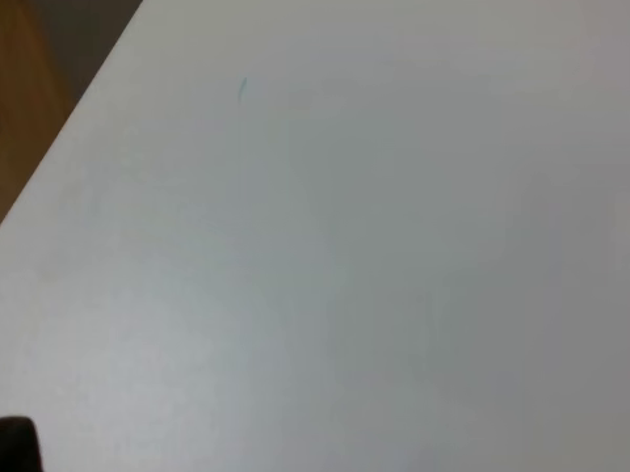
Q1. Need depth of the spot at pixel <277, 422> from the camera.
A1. It's roughly 35.2 centimeters from the lens.

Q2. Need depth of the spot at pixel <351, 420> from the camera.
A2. It's roughly 35.3 centimeters from the lens.

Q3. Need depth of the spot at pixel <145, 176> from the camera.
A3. It's roughly 41.8 centimeters from the lens.

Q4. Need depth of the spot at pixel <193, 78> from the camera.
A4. It's roughly 45.3 centimeters from the lens.

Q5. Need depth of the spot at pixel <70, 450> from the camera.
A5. It's roughly 34.4 centimeters from the lens.

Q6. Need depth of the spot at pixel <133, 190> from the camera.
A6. It's roughly 41.4 centimeters from the lens.

